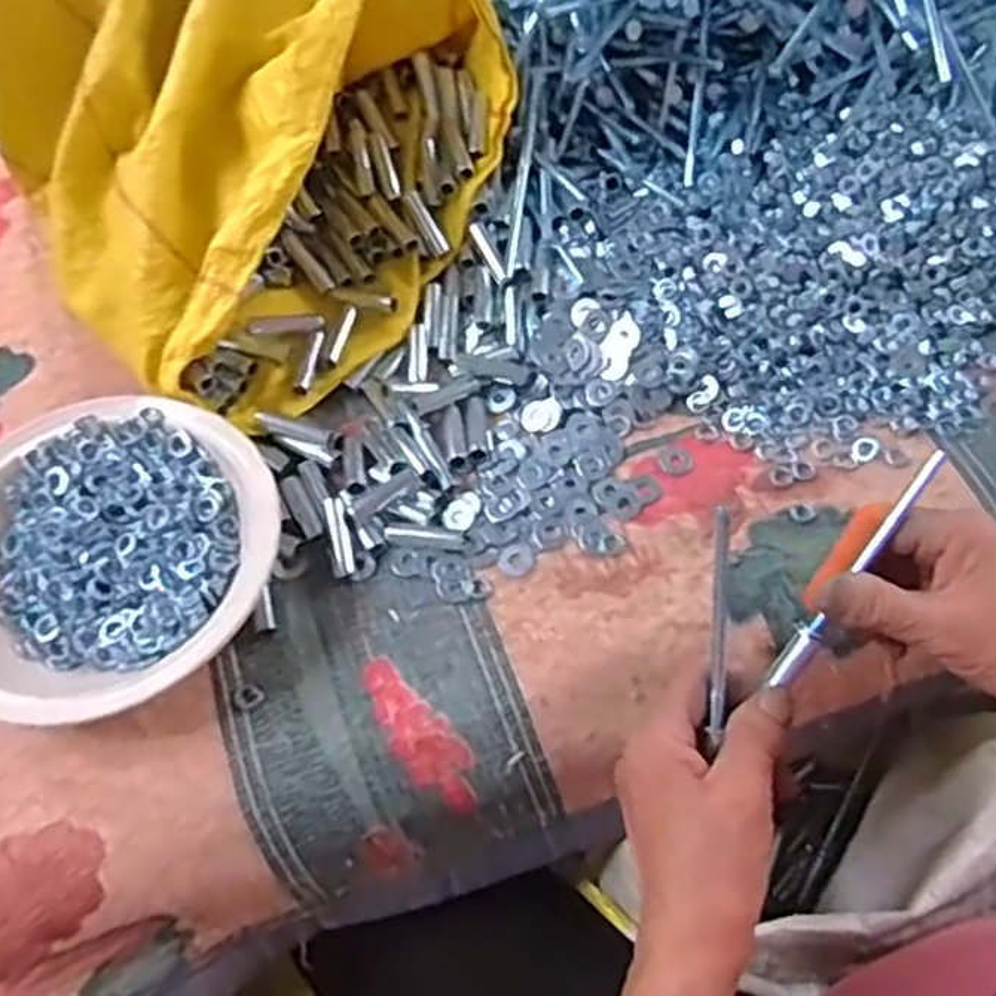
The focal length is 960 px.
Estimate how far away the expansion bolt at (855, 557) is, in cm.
40.3
